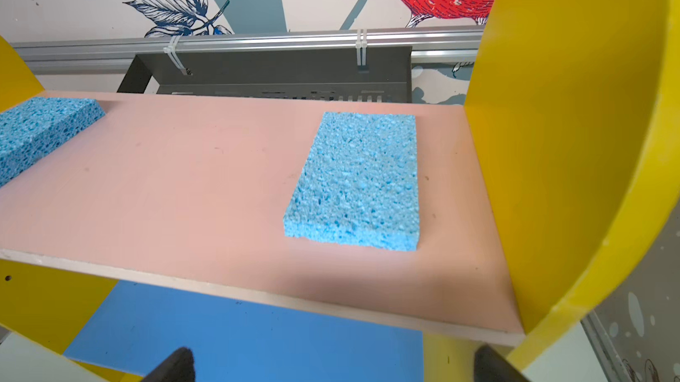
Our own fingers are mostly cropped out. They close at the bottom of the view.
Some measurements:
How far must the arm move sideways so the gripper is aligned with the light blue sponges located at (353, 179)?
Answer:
Right: 1 cm
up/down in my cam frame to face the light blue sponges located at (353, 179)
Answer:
Up
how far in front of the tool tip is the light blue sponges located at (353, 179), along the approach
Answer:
Approximately 10 cm
